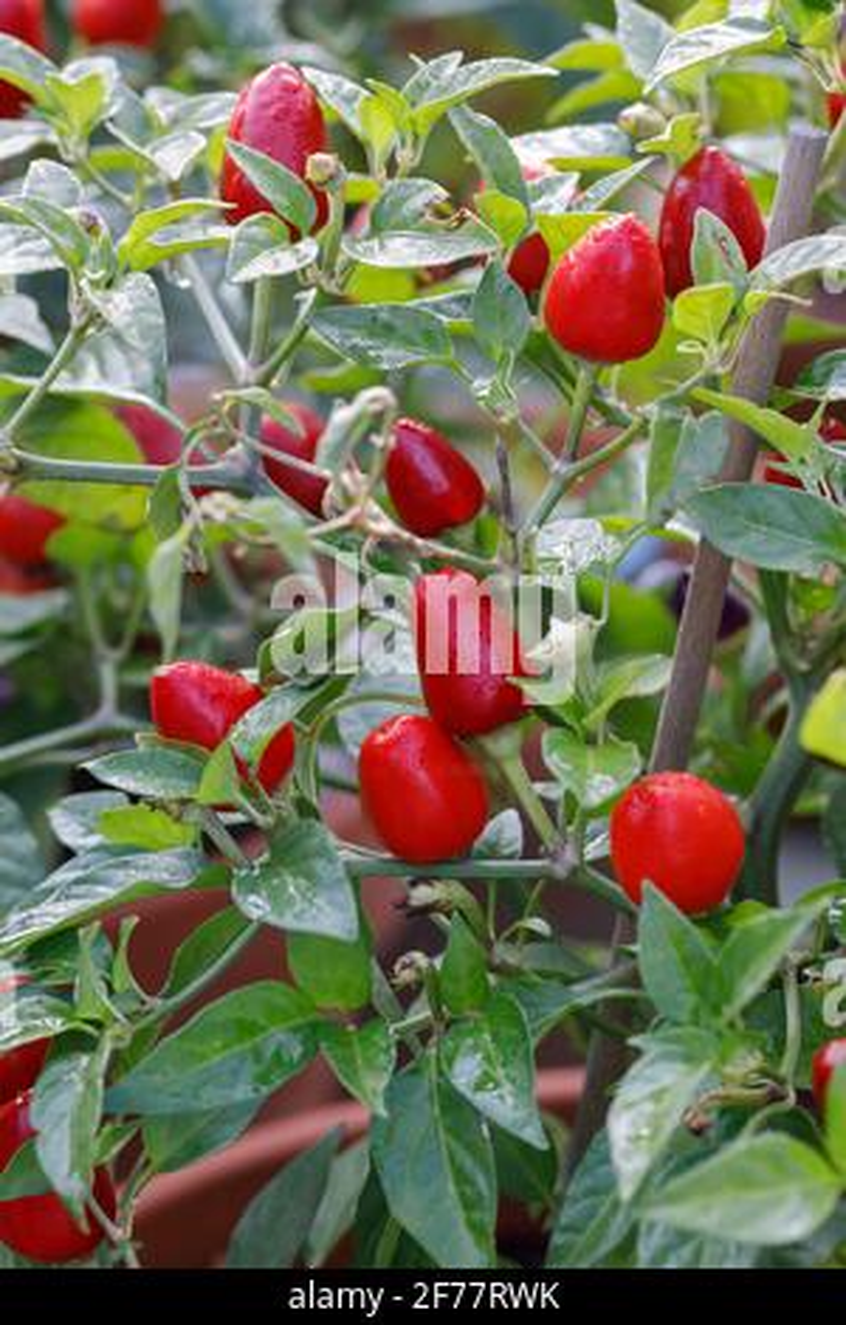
Please, the length of the green stem @ [565, 452]?
Answer: 3.0 centimetres
how wide the green leaf @ [224, 1055] is?
Answer: 1.6 centimetres
Set the gripper width for the ripe red pepper @ [466, 655]: how wide is it?
Answer: 1.6 centimetres
Measure the green leaf @ [224, 1055] for me, longest side.
Answer: 3.6 centimetres
